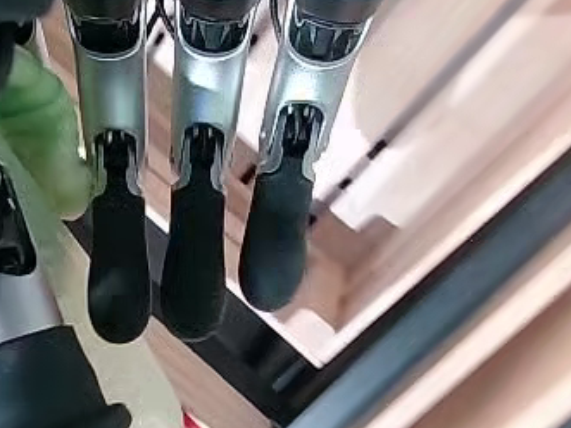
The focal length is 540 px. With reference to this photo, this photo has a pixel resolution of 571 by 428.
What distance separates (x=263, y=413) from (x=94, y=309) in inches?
15.38

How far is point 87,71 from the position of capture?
0.132 metres

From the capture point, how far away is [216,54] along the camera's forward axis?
0.464 ft

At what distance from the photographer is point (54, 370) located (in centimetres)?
8.9

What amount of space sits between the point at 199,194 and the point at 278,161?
23mm

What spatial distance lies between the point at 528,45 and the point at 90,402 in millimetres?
533

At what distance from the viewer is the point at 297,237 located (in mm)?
144

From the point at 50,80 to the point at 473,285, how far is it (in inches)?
14.74

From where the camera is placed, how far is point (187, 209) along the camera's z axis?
148 millimetres

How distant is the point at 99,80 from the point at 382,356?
380mm

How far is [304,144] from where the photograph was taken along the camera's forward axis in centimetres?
14.5

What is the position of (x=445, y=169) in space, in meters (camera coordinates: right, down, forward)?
(0.147, -0.038, 0.578)

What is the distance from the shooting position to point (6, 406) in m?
0.083

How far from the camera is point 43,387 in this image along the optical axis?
8.7cm

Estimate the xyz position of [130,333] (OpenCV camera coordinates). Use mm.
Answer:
(-37, 28, 125)

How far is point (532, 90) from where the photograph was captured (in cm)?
54.9

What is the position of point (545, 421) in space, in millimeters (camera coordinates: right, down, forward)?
(161, 133, 374)
